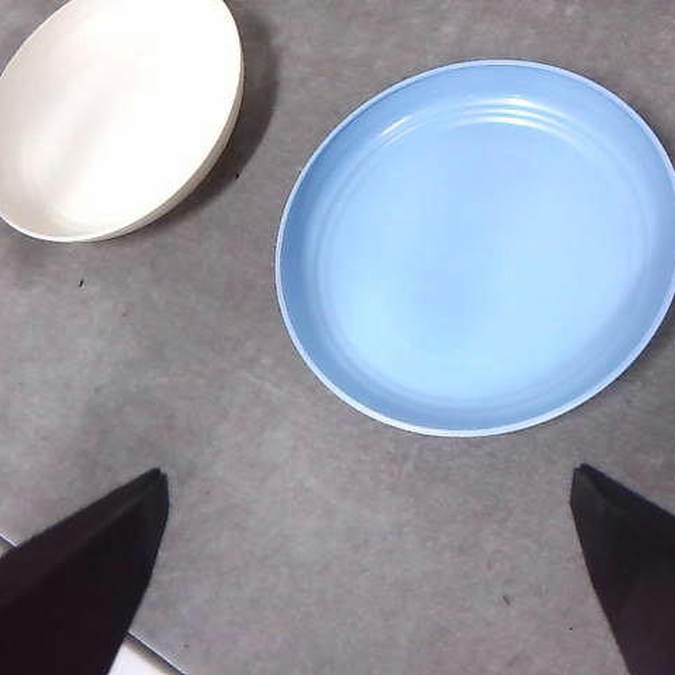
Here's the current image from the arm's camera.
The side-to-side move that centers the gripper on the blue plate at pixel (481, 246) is 6 centimeters right.
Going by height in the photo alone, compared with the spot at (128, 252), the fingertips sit lower.
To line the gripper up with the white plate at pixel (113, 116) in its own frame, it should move 17 centimeters left and 5 centimeters up.
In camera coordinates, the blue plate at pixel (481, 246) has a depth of 33 centimeters.
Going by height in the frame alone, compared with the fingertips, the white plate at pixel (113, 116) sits higher.
